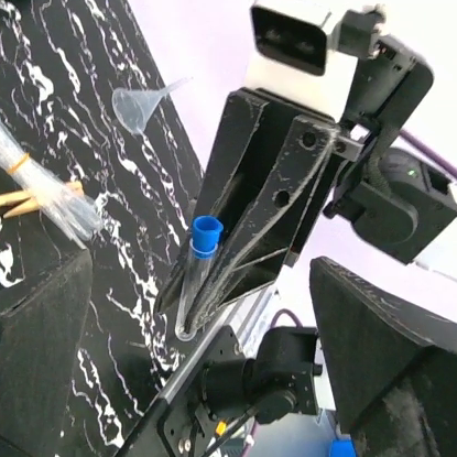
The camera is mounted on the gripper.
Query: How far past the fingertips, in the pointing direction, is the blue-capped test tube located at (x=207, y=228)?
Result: 4.4 centimetres
